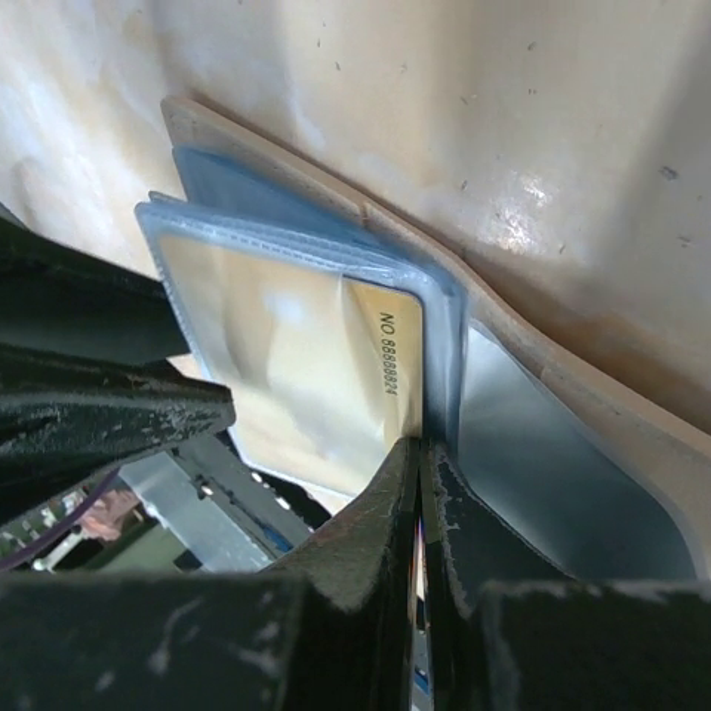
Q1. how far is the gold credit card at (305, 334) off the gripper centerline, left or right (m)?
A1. left: 0.022 meters

